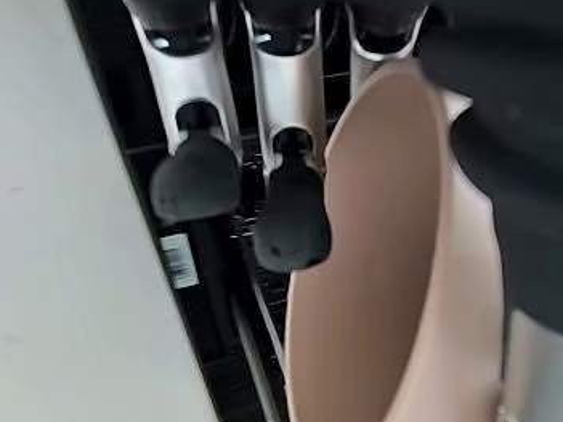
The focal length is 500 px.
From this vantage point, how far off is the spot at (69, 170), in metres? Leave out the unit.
0.303
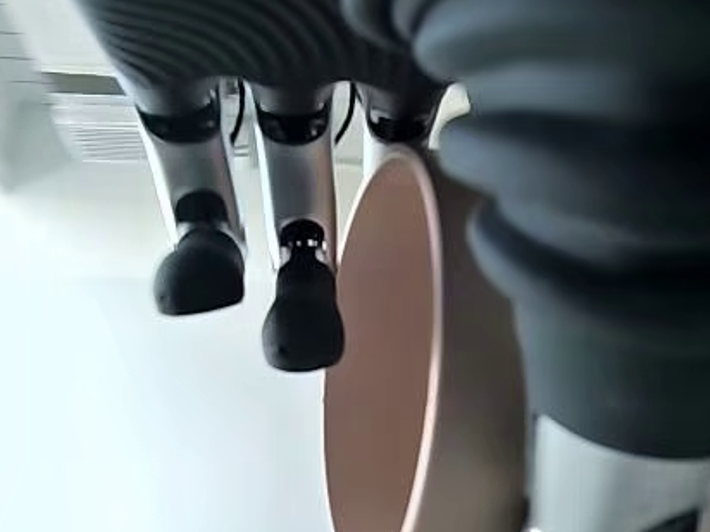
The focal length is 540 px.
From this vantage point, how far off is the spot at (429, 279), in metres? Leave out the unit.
0.166
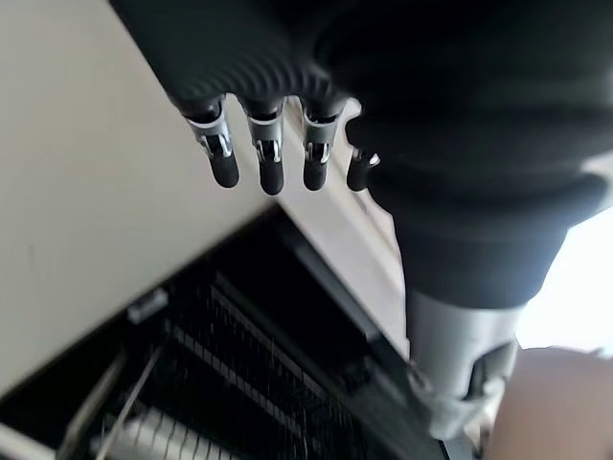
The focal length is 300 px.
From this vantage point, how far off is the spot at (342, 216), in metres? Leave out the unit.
0.270
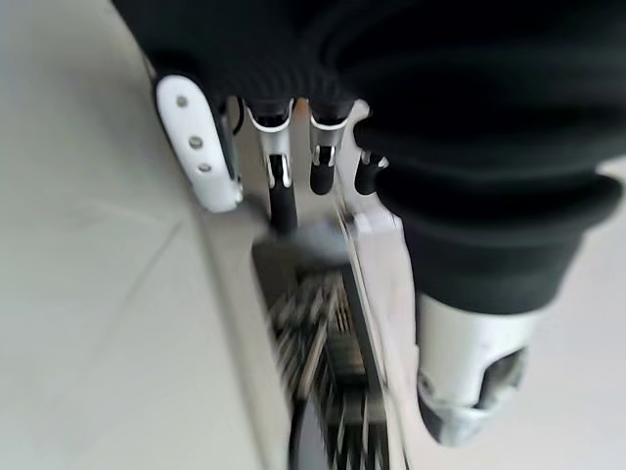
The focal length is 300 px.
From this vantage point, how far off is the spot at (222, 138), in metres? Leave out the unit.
0.091
